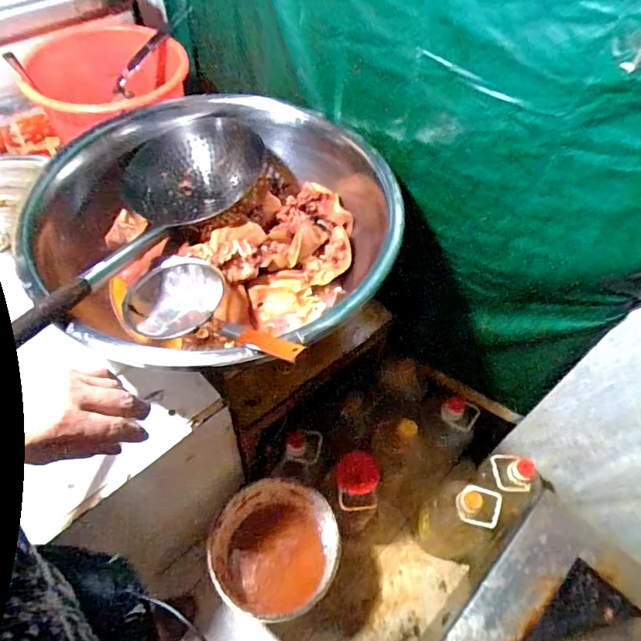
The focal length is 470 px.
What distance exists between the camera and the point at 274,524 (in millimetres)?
1300

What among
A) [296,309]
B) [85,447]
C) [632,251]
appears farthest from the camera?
[296,309]

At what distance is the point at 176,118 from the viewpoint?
1.044 metres

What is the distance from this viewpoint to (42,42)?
1320 millimetres

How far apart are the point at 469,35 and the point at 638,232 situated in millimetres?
410

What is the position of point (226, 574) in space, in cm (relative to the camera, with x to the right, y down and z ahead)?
(-24.6, 66.5, 123.1)

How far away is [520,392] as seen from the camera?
1222 mm

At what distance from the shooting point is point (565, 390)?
1.100m

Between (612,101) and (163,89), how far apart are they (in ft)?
3.190

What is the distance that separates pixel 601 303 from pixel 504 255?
19.7 cm

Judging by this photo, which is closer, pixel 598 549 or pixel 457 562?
pixel 598 549

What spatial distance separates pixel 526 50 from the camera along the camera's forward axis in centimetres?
70.9

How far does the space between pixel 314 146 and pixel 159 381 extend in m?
0.599

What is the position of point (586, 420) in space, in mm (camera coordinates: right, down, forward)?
(615, 232, 1089)

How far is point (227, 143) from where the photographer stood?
1063 millimetres

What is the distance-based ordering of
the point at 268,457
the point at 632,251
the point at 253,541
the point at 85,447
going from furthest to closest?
1. the point at 253,541
2. the point at 268,457
3. the point at 632,251
4. the point at 85,447

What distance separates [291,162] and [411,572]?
1160mm

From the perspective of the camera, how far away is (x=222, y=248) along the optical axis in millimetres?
870

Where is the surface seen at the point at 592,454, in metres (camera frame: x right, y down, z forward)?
(0.656, 0.324, 1.134)

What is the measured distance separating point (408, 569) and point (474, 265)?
0.904 metres

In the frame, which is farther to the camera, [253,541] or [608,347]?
[253,541]

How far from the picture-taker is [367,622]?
4.195 ft
